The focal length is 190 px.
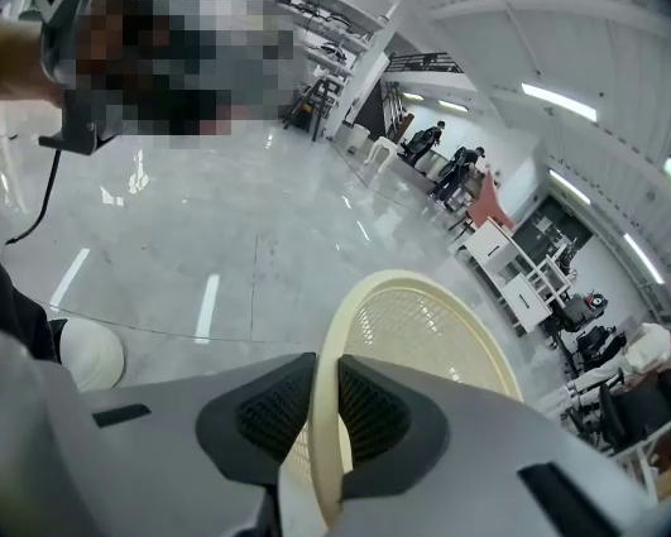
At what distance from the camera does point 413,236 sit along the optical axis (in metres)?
1.220

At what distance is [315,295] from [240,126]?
153.4 cm

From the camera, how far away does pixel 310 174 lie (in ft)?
3.461

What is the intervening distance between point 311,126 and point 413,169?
2628 millimetres

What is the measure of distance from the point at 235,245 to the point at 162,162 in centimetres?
52.3

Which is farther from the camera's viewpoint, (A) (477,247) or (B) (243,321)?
(A) (477,247)

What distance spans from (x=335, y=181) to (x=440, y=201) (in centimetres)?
379.2

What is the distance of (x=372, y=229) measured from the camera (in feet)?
3.063

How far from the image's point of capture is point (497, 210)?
5.677 feet

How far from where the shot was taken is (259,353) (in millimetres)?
315

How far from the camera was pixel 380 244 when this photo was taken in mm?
863

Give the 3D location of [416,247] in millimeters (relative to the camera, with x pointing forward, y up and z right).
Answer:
(1108, 129, 490)

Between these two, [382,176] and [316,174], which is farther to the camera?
[382,176]

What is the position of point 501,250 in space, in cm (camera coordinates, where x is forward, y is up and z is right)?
(137.1, 14.6, 144.1)

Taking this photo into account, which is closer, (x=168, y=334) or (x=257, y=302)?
(x=168, y=334)

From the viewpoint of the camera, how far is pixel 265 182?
745 mm

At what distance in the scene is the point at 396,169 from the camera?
371.1cm

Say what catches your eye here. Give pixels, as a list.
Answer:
- wastebasket (435,327)
